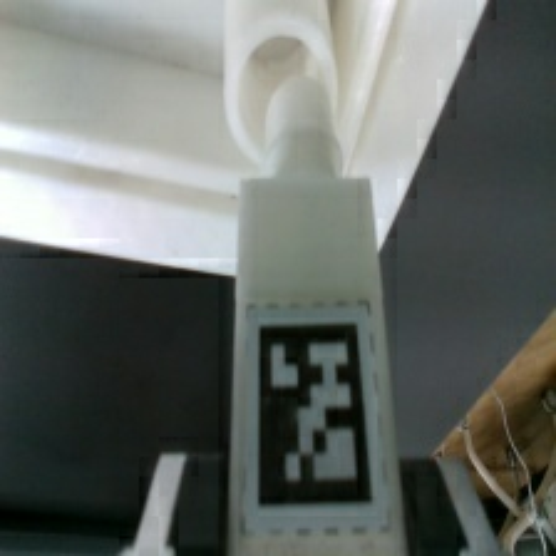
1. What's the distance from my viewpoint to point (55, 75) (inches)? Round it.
5 in.
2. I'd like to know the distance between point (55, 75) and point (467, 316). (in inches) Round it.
8 in.
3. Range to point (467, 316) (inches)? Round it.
9 in.
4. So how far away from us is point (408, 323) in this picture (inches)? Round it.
9 in.
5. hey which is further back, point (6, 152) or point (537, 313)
Point (537, 313).
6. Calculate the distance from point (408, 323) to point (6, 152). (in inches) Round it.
8 in.
